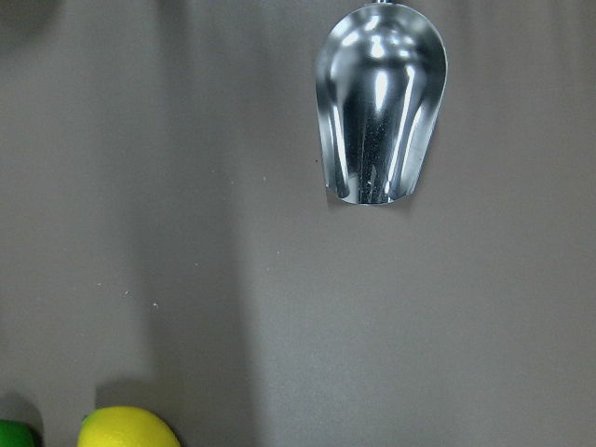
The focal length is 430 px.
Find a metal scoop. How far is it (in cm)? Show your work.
Pixel: (382, 62)
Opposite edges: (318, 102), (440, 102)
Size in the image = 440 - 318 = 122 px
True size ≈ 9.3 cm
Depth = focal length × true size / size in the image = 430 × 9.3 / 122 = 32.8 cm
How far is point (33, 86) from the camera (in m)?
0.362
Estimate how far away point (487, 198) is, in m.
0.354
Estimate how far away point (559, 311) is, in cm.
35.8
